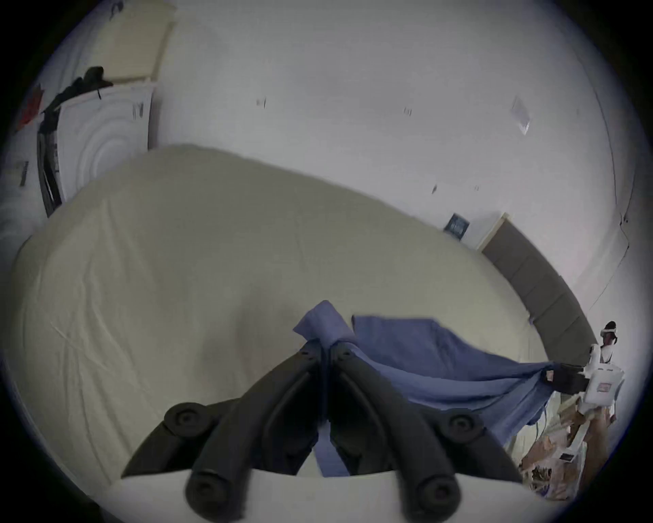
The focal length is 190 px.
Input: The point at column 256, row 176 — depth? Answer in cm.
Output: 63.5 centimeters
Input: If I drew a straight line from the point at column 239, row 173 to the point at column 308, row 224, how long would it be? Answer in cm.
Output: 36.5 centimeters
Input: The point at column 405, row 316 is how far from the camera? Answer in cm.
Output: 36.4 centimeters
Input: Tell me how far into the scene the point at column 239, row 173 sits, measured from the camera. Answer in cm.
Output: 60.4 centimeters
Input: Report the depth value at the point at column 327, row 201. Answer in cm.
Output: 65.7 centimeters
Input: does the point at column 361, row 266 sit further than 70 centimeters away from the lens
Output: no
